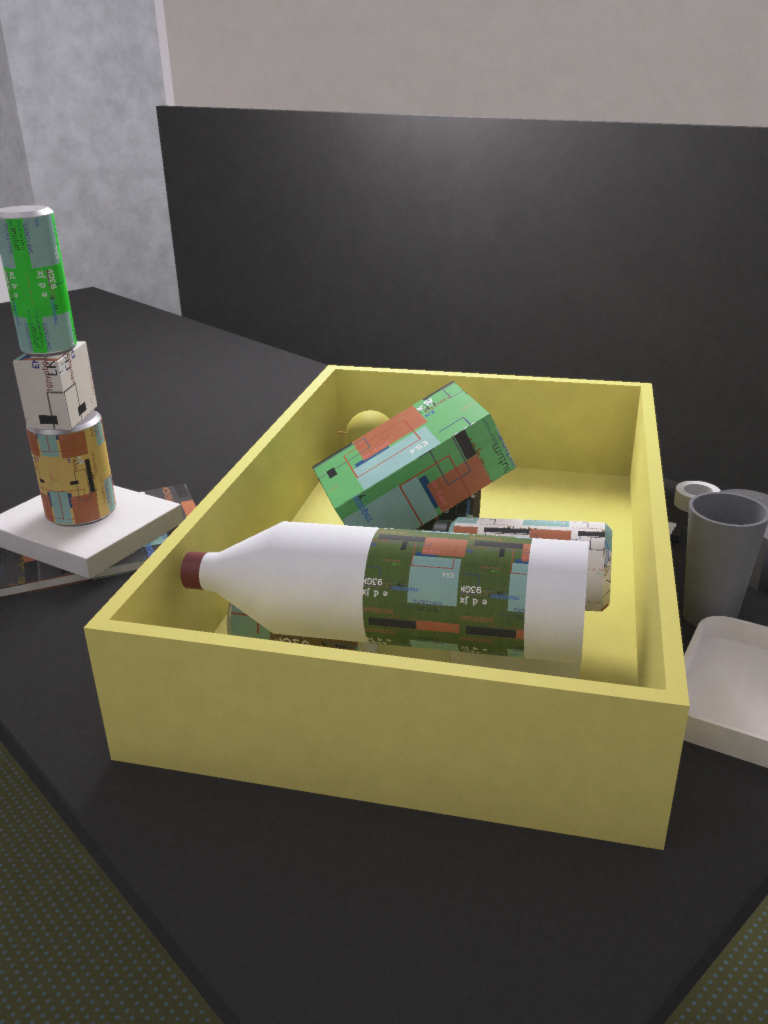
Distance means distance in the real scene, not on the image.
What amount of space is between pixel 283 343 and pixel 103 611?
4.766 ft

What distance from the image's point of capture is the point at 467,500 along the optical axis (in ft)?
2.889

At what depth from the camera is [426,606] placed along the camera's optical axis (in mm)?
616

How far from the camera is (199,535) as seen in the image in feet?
2.458

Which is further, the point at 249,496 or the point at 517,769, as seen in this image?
the point at 249,496

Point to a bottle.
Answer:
(406, 588)

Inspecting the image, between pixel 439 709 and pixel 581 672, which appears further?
pixel 581 672

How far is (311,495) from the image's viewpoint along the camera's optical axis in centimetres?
105.1

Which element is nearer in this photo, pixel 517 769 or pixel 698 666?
pixel 517 769

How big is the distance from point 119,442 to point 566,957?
92.6cm

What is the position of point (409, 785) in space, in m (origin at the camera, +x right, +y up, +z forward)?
(0.018, -0.188, 0.601)

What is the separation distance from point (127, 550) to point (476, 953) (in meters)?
0.555

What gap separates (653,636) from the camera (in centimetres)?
63.8

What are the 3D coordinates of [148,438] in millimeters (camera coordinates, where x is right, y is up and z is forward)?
(-331, 103, 1230)

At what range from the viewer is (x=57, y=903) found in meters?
1.343

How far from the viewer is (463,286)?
5.058ft

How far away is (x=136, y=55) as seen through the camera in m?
2.904

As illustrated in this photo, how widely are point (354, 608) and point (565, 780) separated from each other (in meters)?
0.185
